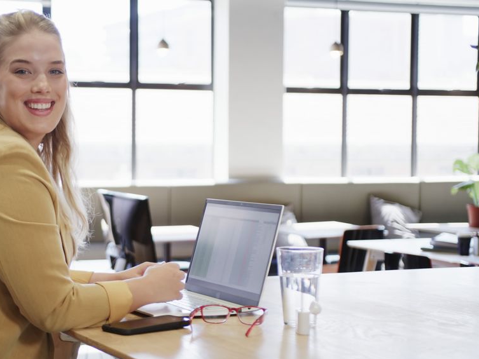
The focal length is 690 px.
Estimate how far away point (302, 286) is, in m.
1.505
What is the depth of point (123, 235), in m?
2.785
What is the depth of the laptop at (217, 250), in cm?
168.5
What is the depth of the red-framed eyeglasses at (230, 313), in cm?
156.2
